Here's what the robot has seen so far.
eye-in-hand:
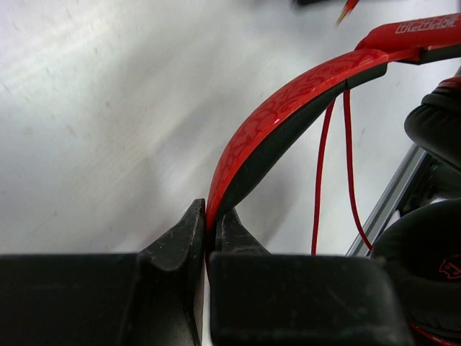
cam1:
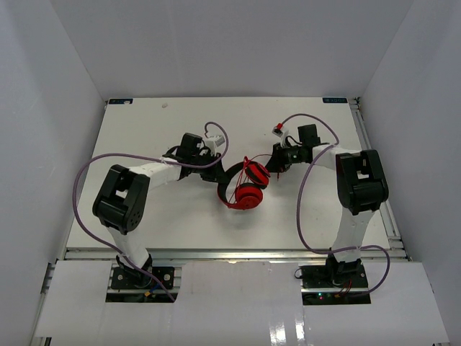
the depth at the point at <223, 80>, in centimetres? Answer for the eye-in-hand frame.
About 20.4cm
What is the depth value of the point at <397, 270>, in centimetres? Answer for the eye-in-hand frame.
About 15.2cm
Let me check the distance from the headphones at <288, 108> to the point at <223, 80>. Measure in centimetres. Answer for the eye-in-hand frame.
About 11.8cm
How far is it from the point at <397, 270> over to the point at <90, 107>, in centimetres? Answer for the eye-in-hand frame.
About 18.9cm
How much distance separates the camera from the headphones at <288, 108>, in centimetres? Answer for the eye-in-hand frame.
About 9.8cm
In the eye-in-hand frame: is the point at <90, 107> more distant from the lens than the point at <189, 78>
No
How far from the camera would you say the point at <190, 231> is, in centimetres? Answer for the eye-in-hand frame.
About 10.0cm
